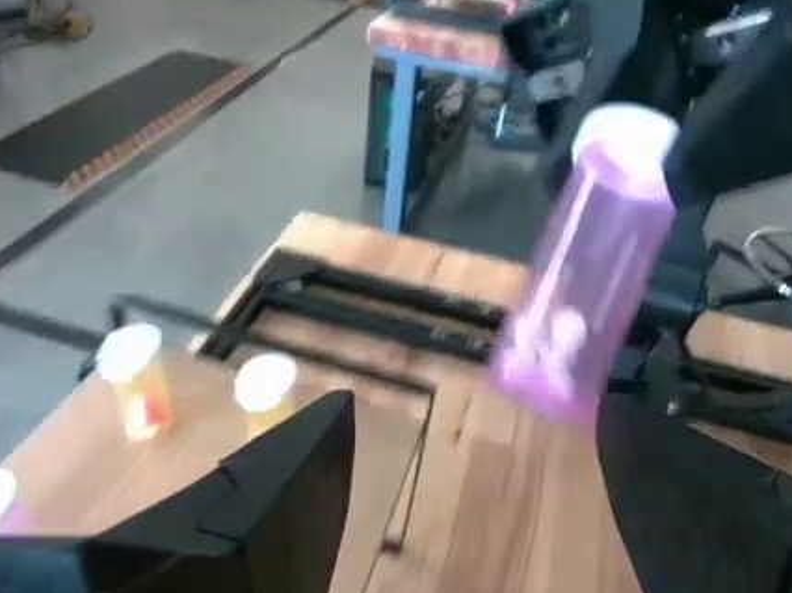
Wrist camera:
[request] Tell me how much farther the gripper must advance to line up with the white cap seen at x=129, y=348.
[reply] Around 17.3 cm to go.
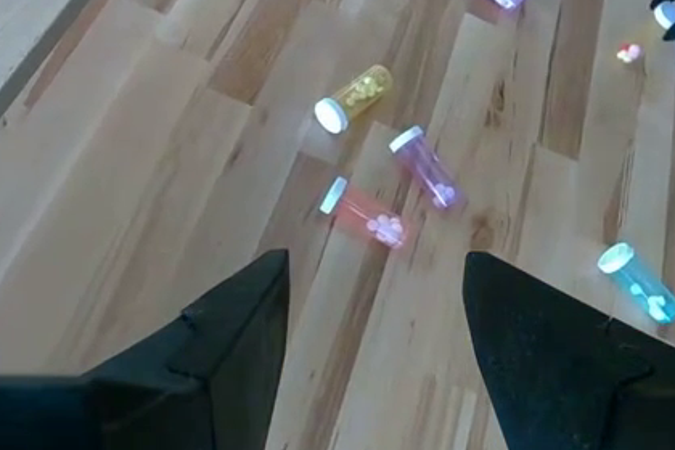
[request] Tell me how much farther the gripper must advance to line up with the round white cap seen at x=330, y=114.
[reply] Around 28.1 cm to go.
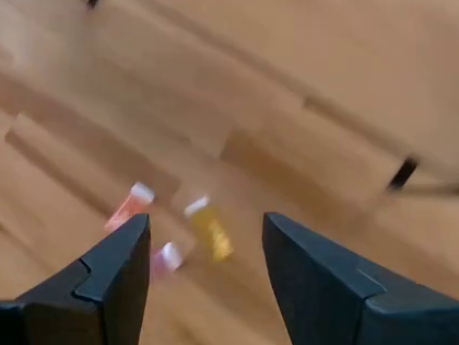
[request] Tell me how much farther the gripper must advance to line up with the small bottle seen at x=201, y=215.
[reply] Around 24.9 cm to go.
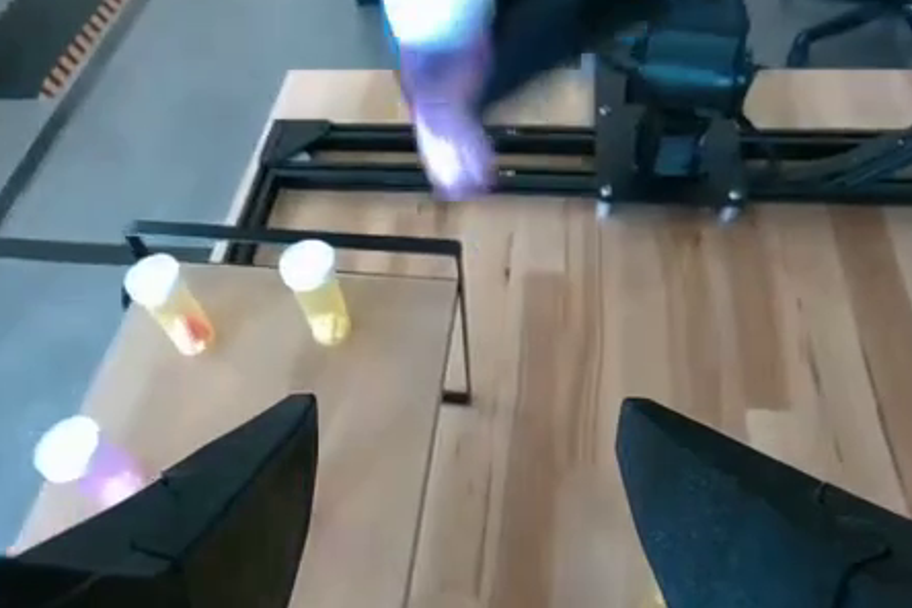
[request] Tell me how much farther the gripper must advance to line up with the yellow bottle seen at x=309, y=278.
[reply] Around 21.2 cm to go.
